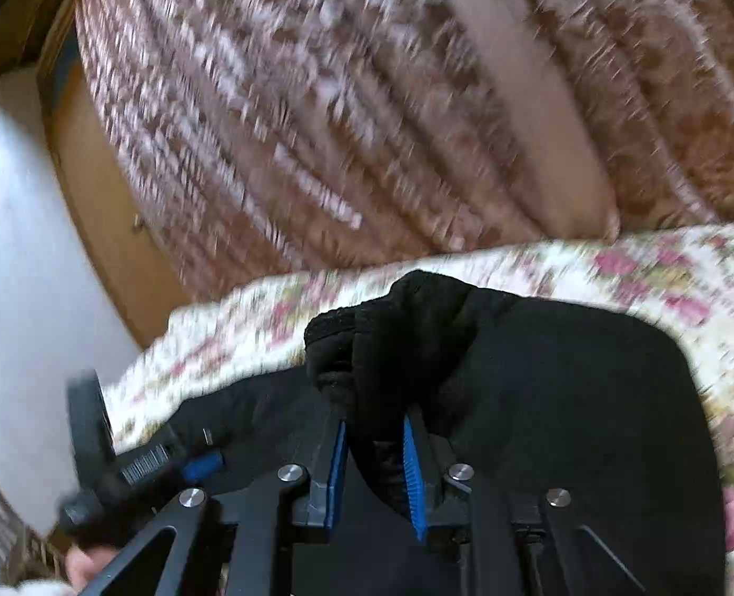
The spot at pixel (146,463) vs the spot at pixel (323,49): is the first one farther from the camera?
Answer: No
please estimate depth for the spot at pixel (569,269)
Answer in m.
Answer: Measured from the camera, the spot at pixel (569,269) is 0.379 m away.
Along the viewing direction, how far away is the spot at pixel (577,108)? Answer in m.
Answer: The distance from the camera to the spot at pixel (577,108) comes out to 0.325 m.
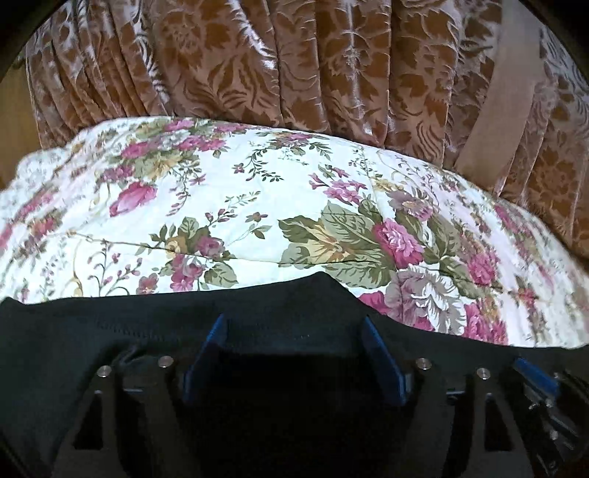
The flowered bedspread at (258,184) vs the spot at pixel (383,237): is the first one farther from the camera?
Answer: Yes
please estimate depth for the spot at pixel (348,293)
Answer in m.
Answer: Measured from the camera, the spot at pixel (348,293) is 0.126 m away.
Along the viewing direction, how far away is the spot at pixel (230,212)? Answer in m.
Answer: The distance from the camera to the spot at pixel (230,212) comes out to 0.170 m.
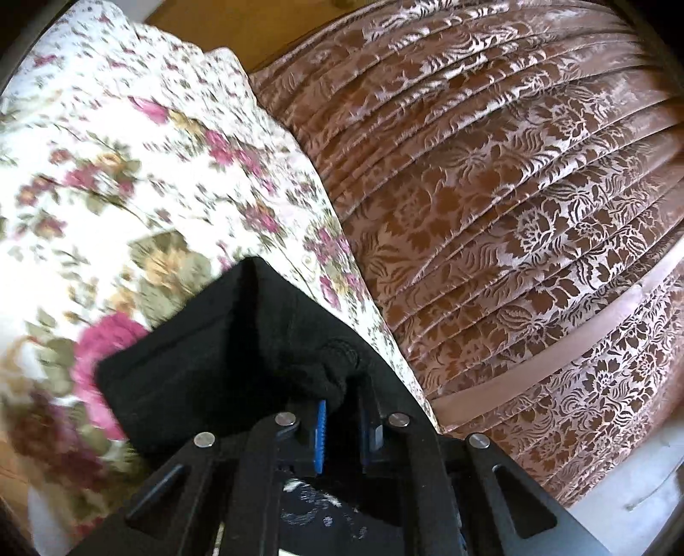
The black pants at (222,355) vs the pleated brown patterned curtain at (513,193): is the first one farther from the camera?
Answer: No
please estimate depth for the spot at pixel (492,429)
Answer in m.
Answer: Measured from the camera, the spot at pixel (492,429) is 0.719 m away.
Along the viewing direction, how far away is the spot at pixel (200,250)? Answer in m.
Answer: The distance from the camera to the spot at pixel (200,250) comes out to 0.189 m.
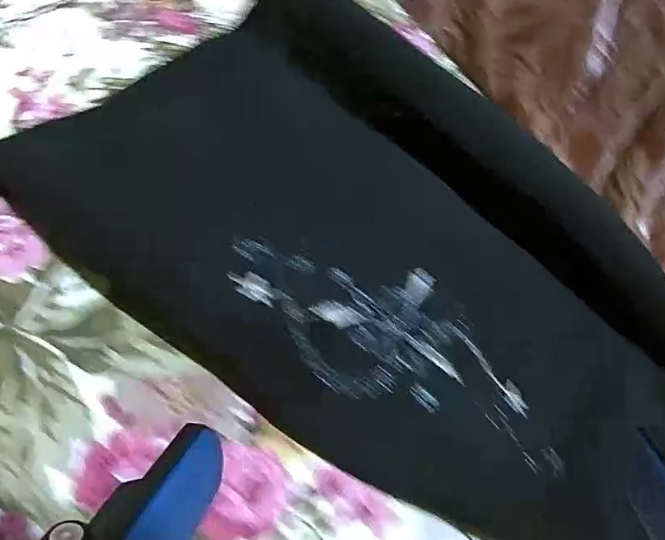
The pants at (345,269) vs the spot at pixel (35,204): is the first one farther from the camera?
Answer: Yes
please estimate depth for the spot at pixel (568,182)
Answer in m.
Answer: Measured from the camera, the spot at pixel (568,182) is 0.288 m away.
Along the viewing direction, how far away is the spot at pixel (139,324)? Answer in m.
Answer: The distance from the camera to the spot at pixel (139,324) comes out to 0.150 m.
